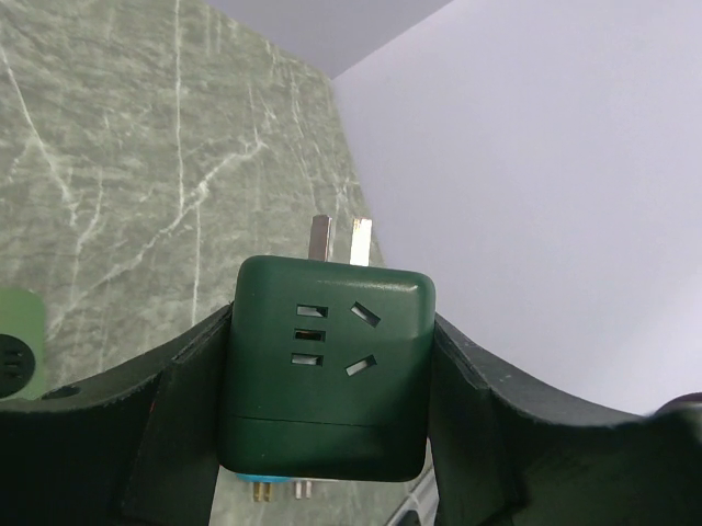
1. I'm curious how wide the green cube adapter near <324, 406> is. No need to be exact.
roughly 0.05 m
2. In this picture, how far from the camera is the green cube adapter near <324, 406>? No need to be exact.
Roughly 0.11 m.
